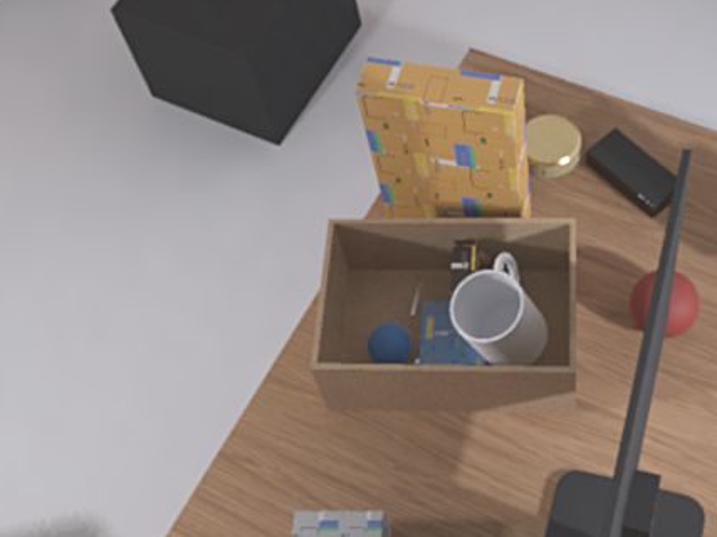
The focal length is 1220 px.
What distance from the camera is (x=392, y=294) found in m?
1.558

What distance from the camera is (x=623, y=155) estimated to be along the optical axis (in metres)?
1.574

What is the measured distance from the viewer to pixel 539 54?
2739 millimetres

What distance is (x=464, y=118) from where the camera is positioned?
1.353m

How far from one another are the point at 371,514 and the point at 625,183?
54.1 centimetres

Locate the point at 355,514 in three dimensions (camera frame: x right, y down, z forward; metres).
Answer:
(-0.003, 0.271, 1.358)

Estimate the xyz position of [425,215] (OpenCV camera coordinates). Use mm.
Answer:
(87, -68, 1570)

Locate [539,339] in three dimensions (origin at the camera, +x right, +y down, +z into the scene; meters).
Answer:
(0.211, 0.083, 1.412)

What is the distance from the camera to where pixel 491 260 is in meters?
1.531

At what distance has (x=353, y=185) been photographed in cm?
264.0

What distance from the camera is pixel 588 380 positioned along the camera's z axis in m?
1.463

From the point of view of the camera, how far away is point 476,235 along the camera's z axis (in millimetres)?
1480

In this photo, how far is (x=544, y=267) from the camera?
1.533m
